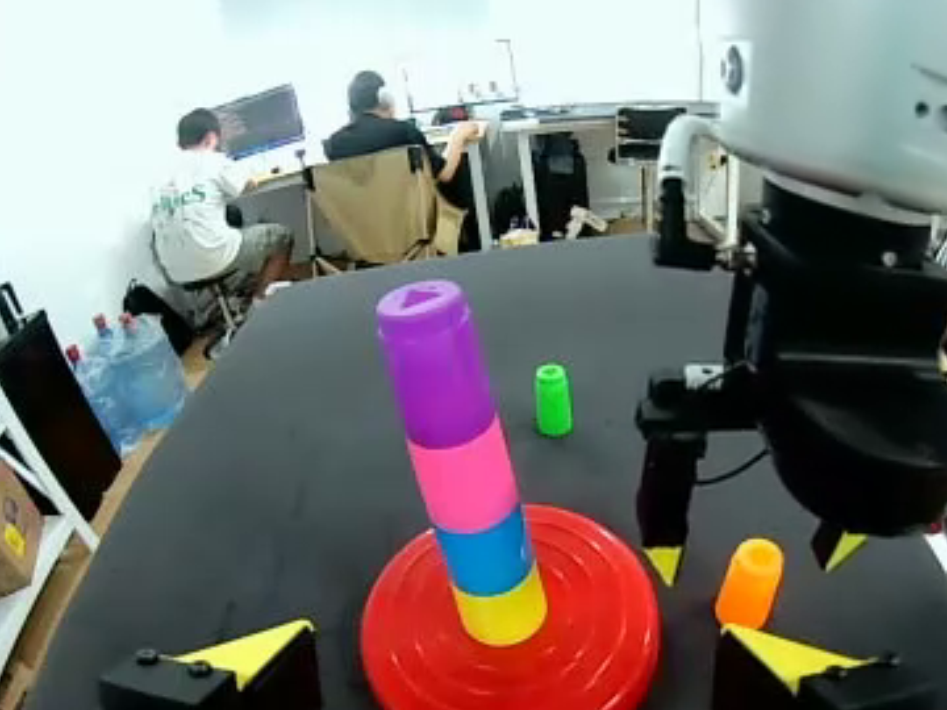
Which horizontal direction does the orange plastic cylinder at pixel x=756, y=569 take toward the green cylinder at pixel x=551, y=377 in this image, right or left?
Left
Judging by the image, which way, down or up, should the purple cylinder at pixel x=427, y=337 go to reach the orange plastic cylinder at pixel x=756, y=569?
Down
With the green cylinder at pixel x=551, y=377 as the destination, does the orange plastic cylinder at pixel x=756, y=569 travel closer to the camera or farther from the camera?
Farther
